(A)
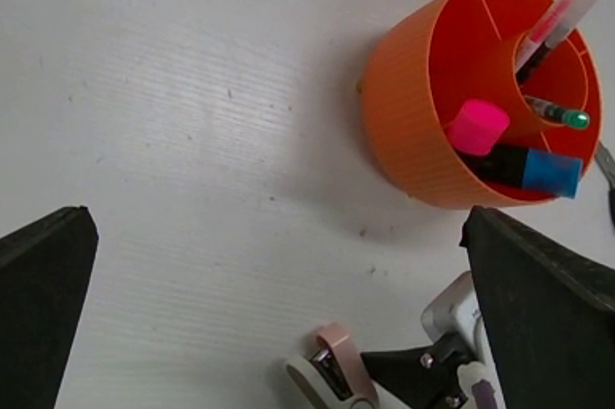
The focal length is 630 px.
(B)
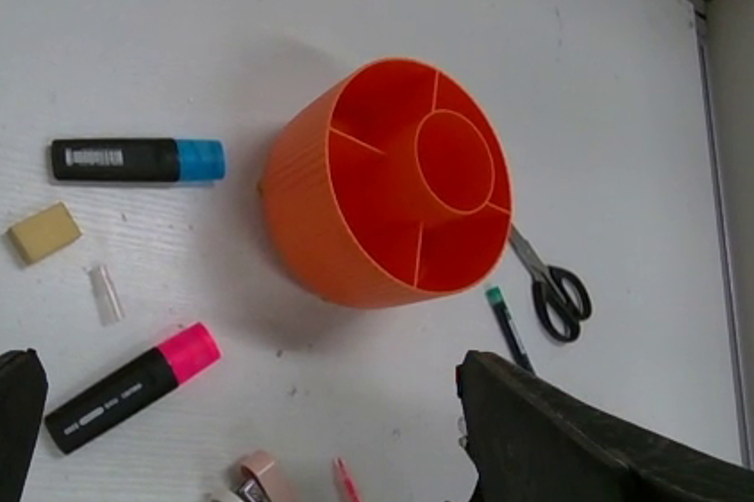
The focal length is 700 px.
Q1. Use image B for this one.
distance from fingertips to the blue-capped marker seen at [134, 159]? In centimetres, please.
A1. Around 28.4 cm.

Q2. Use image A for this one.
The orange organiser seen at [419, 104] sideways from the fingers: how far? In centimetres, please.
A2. 7.3 cm right.

